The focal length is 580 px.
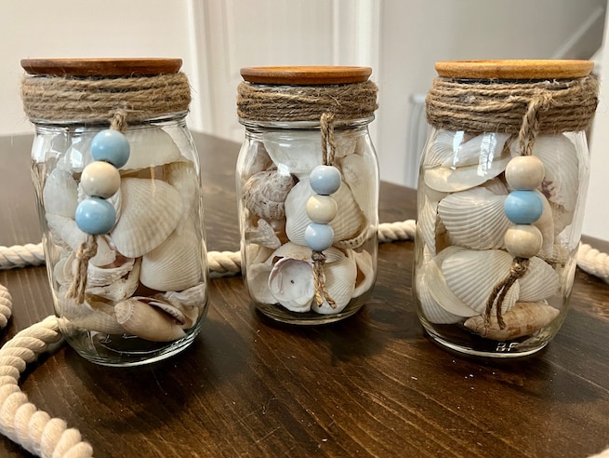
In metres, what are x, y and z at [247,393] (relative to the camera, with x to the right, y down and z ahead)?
(-0.04, 0.11, 0.38)

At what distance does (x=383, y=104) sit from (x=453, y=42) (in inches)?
13.7

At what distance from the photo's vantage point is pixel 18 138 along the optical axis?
1546mm

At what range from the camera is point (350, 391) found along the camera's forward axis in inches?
15.1

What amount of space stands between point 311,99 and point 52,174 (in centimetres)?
19

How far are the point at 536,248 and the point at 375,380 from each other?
0.45ft

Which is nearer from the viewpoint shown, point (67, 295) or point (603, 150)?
point (67, 295)

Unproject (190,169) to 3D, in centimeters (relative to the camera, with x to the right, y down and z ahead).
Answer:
(-8, -4, 43)

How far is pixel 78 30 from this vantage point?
198 cm

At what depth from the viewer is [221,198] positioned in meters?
0.88

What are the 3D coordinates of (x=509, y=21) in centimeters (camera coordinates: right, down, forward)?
(75, -76, 218)

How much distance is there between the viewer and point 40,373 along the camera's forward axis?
1.35ft

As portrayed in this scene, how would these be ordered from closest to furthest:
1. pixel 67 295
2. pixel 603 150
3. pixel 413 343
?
pixel 67 295, pixel 413 343, pixel 603 150

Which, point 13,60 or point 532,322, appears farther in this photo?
point 13,60

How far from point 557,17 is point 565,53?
0.49 ft

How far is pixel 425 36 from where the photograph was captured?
2.09 meters

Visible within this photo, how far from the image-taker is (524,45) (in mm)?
2228

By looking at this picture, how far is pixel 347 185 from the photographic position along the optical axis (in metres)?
0.46

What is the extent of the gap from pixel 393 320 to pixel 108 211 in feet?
0.82

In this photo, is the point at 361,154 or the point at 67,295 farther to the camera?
the point at 361,154

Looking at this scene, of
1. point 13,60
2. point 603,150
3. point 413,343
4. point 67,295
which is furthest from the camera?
point 13,60

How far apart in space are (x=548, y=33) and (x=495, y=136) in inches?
84.5

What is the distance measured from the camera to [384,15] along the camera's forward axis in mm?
2025
